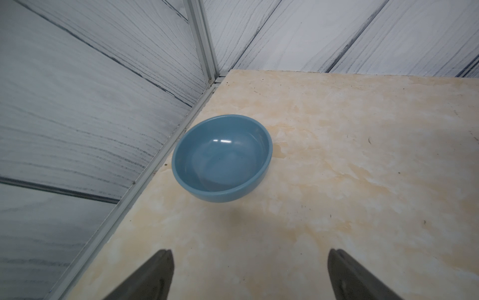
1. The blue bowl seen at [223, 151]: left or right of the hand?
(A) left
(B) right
(A) left
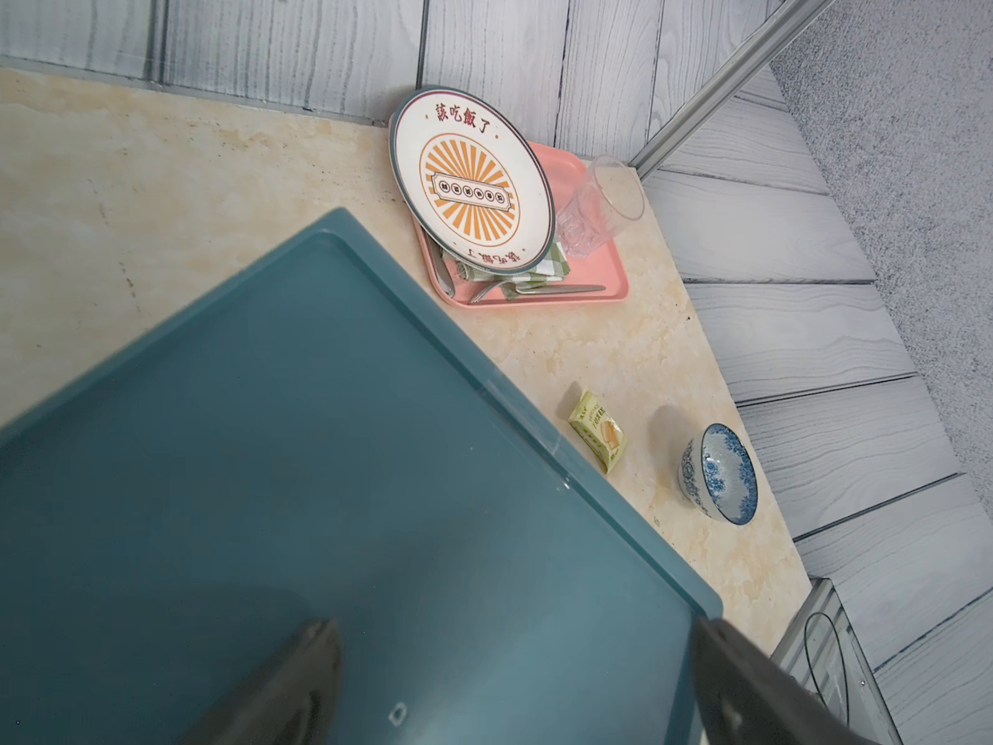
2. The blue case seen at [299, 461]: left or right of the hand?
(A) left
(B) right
(A) left
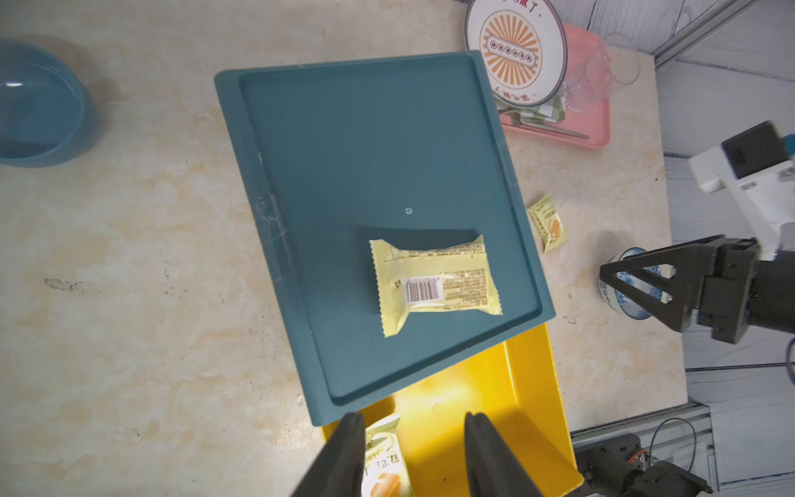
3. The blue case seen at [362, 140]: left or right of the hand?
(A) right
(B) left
(B) left
